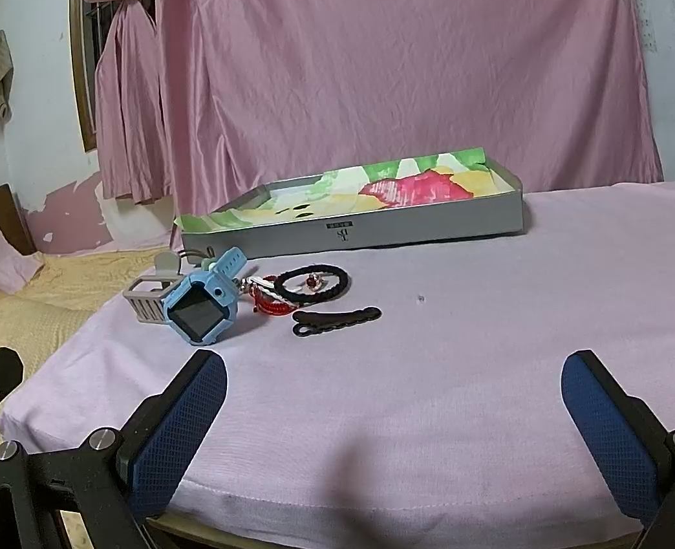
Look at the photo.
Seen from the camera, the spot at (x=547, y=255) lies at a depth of 0.280 metres.
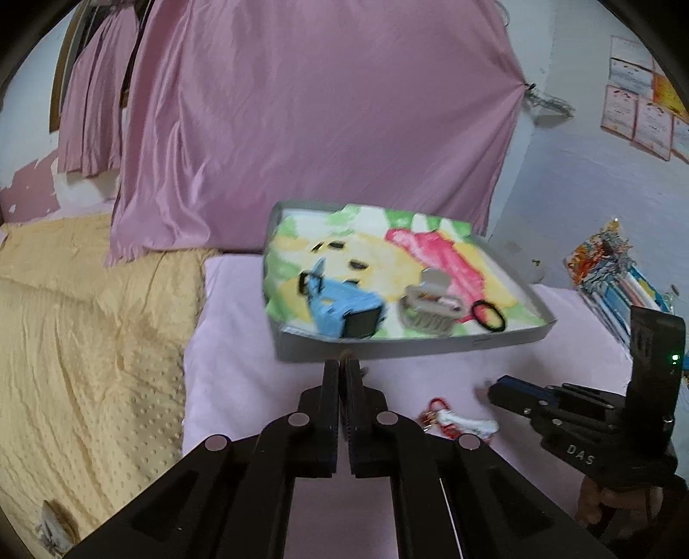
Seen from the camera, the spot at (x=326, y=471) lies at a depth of 0.062 metres.
